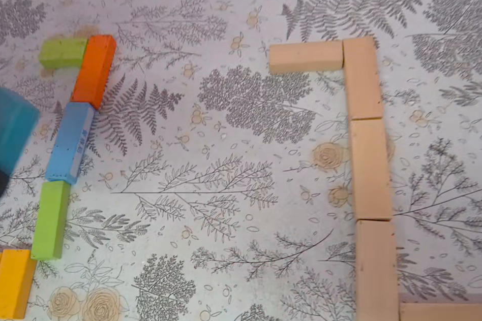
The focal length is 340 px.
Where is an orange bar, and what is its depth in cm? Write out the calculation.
Location: (98, 58)
Endpoints: (85, 102), (105, 35)
Span in pixels = √((105 - 85)² + (102 - 35)²) = 70 px
Real span ≈ 8.5 cm
Distance = focal length · real span / span in pixels = 340 · 8.5 / 70 = 41.3 cm
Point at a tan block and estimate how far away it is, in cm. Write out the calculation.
Location: (305, 56)
Endpoints: (268, 59), (343, 55)
Span in pixels = √((343 - 268)² + (59 - 55)²) = 75 px
Real span ≈ 7.6 cm
Distance = focal length · real span / span in pixels = 340 · 7.6 / 75 = 34.5 cm
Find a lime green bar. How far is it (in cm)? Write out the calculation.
Location: (54, 197)
Endpoints: (45, 260), (56, 180)
Span in pixels = √((56 - 45)² + (260 - 180)²) = 81 px
Real span ≈ 7.6 cm
Distance = focal length · real span / span in pixels = 340 · 7.6 / 81 = 31.9 cm
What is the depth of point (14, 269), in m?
0.328
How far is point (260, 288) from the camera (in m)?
0.298
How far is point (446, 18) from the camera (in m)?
0.358
